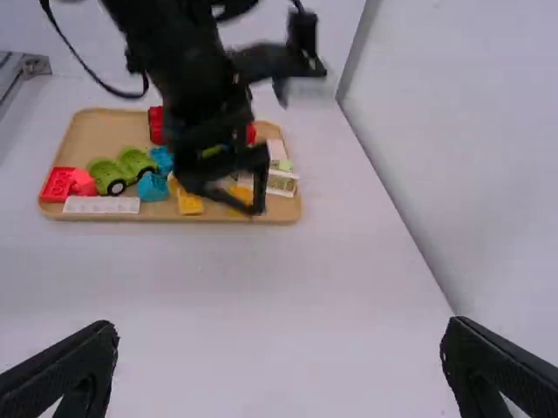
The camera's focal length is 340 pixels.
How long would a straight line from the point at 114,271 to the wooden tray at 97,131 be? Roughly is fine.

~292 mm

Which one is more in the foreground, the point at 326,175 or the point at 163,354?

the point at 163,354

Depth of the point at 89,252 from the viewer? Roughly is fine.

~435 mm

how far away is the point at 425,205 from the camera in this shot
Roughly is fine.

~582 mm

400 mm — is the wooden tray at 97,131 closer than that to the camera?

no

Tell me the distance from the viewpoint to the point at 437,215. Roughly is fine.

~556 mm

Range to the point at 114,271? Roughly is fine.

~424 mm

